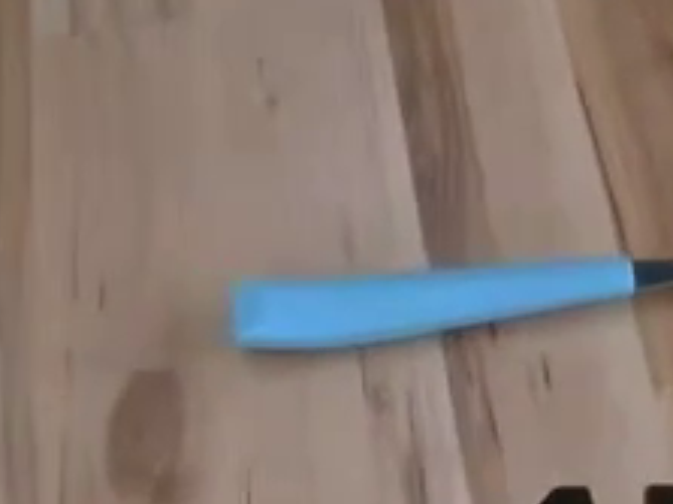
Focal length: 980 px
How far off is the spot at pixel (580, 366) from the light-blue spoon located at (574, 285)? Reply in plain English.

Between the light-blue spoon located at (574, 285) and the spot at pixel (580, 366), the distance is 1.8 cm.

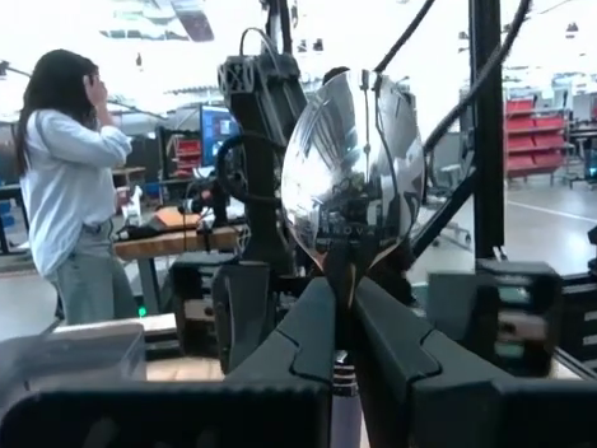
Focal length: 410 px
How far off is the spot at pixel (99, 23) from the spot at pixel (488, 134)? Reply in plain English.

Between the spot at pixel (488, 134) and the spot at pixel (99, 23), the distance is 509.7 cm.

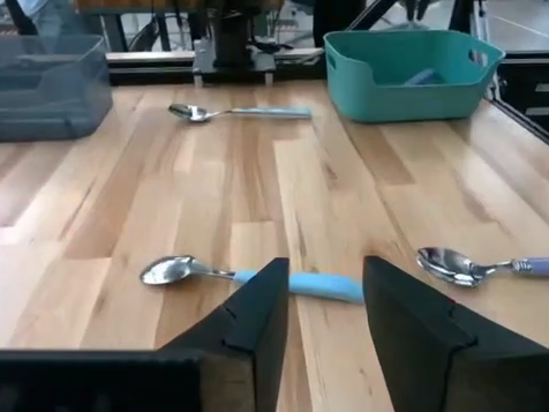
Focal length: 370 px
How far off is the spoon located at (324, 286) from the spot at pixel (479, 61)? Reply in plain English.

Between the spot at pixel (479, 61) and the spoon located at (324, 286), the distance is 42.5 cm.

